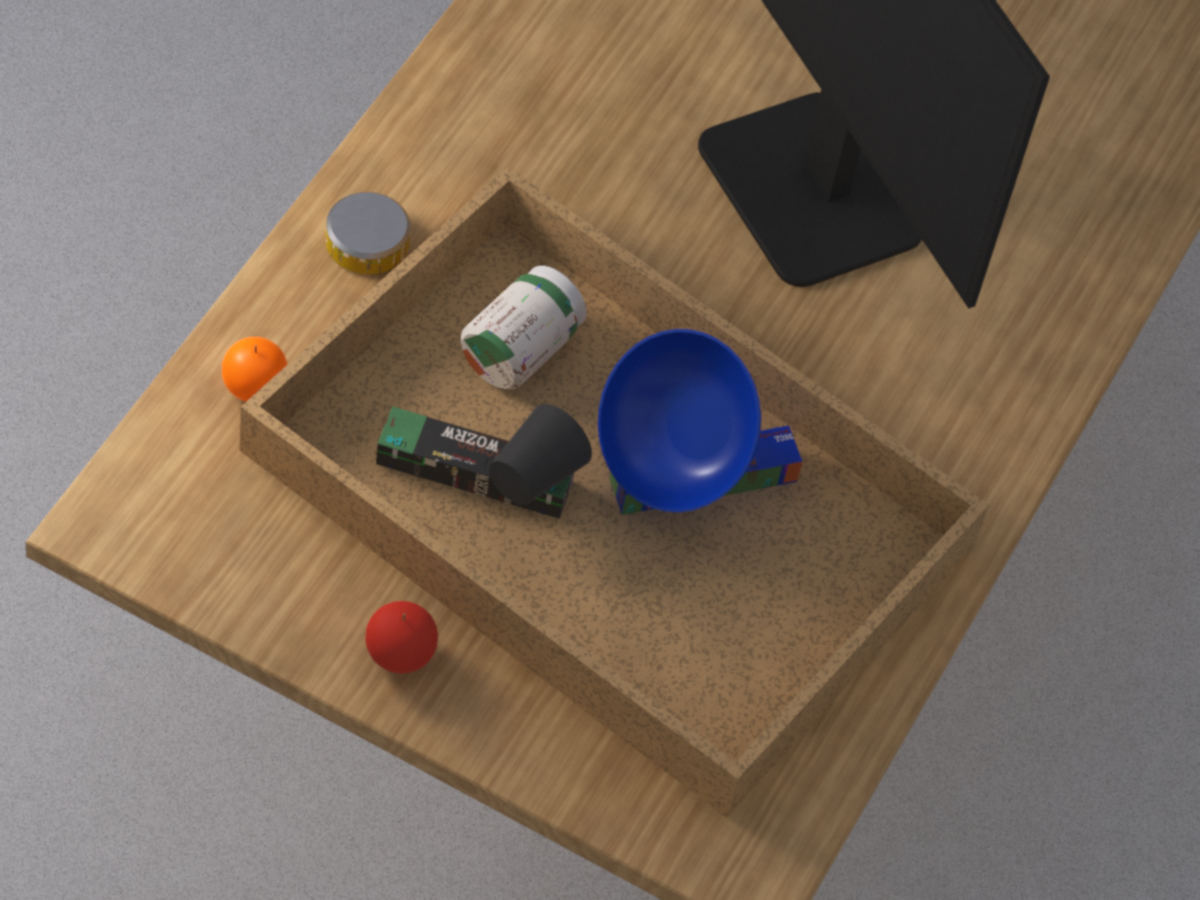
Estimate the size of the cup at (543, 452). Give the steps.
True span ≈ 9.9 cm
Opposite edges: (502, 494), (576, 421)
Apparent span = √((576 − 502)² + (494 − 421)²) = 104 px
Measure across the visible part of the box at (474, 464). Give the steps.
True span ≈ 5.7 cm
Opposite edges: (467, 490), (483, 433)
Apparent span = √((483 − 467)² + (490 − 433)²) = 59 px
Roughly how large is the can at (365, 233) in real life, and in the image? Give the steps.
True span ≈ 8.4 cm
Opposite edges: (325, 233), (409, 233)
Apparent span = 409 − 325 = 84 px
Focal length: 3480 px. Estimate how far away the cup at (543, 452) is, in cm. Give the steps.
Depth = focal length × true span ÷ apparent span = 3480 × 9.9 ÷ 104 = 331.3 cm
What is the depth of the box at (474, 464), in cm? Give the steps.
Depth = focal length × true span ÷ apparent span = 3480 × 5.7 ÷ 59 = 336.2 cm
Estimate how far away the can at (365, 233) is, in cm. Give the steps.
Depth = focal length × true span ÷ apparent span = 3480 × 8.4 ÷ 84 = 348.0 cm
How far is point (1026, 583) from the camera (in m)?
4.231
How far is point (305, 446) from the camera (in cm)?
329.6
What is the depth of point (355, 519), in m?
3.308
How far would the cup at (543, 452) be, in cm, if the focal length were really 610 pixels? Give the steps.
Depth = focal length × true span ÷ apparent span = 610 × 9.9 ÷ 104 = 58.1 cm
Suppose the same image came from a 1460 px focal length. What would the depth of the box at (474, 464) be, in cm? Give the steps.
Depth = focal length × true span ÷ apparent span = 1460 × 5.7 ÷ 59 = 141.1 cm
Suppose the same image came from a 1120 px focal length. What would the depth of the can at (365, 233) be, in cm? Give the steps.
Depth = focal length × true span ÷ apparent span = 1120 × 8.4 ÷ 84 = 112.0 cm
